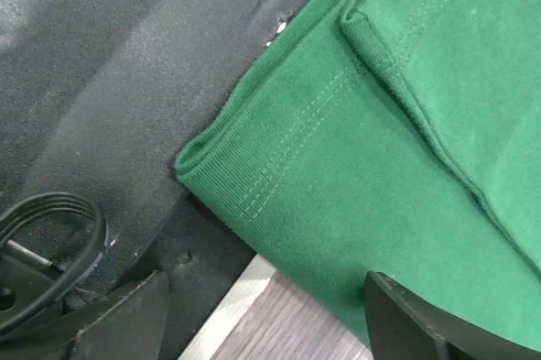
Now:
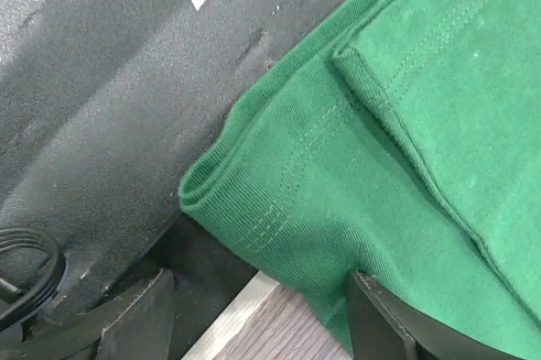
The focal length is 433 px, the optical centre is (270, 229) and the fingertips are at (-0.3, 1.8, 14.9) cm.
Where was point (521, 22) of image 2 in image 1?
out of view
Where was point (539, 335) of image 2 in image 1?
[534, 279]
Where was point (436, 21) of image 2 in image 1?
out of view
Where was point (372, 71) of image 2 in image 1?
[381, 34]
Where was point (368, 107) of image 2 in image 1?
[375, 71]
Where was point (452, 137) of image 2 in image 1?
[453, 95]
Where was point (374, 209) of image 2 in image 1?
[382, 172]
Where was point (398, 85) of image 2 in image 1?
[404, 47]
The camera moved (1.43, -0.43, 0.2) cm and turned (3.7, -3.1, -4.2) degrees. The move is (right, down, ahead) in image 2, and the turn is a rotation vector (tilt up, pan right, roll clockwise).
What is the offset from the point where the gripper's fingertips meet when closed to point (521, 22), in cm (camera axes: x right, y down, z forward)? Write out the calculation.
In image 1: out of view, so can't triangulate
Depth ≈ 15.4 cm
Right of the camera ≈ 9.1 cm
Down from the camera ≈ -7.5 cm
Offset = (right, down, depth) - fingertips = (9.1, -7.5, 15.4) - (-0.3, 1.8, 14.9) = (9.4, -9.3, 0.5) cm
Between the fingers? no
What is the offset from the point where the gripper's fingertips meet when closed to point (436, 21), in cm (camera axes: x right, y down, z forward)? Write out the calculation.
In image 1: out of view, so can't triangulate
Depth ≈ 14.1 cm
Right of the camera ≈ 5.5 cm
Down from the camera ≈ -6.9 cm
Offset = (right, down, depth) - fingertips = (5.5, -6.9, 14.1) - (-0.3, 1.8, 14.9) = (5.8, -8.7, -0.8) cm
Between the fingers? no
